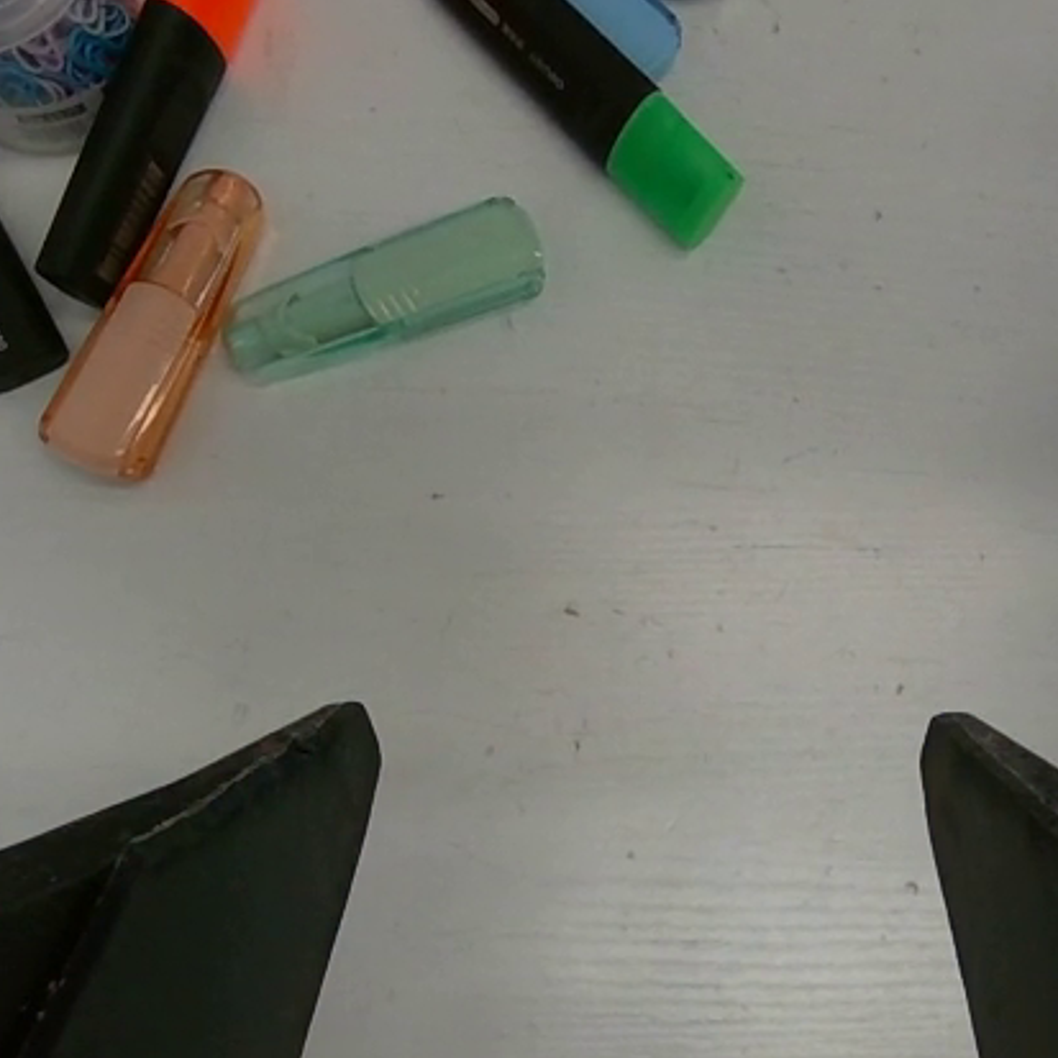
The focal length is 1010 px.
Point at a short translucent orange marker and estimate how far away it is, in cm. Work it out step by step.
Pixel: (149, 324)
Opposite edges: (84, 469), (233, 171)
Span in pixels = √((233 - 84)² + (469 - 171)²) = 333 px
Physical span ≈ 8.5 cm
Distance = focal length × physical span / span in pixels = 1010 × 8.5 / 333 = 25.8 cm
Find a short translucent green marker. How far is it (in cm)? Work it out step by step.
Pixel: (385, 290)
Opposite edges: (227, 343), (538, 240)
Span in pixels = √((538 - 227)² + (343 - 240)²) = 328 px
Physical span ≈ 8.4 cm
Distance = focal length × physical span / span in pixels = 1010 × 8.4 / 328 = 25.9 cm
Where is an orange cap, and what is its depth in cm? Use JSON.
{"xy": [131, 370], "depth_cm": 24.7}
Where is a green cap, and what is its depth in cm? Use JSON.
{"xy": [680, 175], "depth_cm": 26.5}
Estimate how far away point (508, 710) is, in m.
0.268
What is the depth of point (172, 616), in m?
0.257
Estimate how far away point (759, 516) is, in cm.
28.1
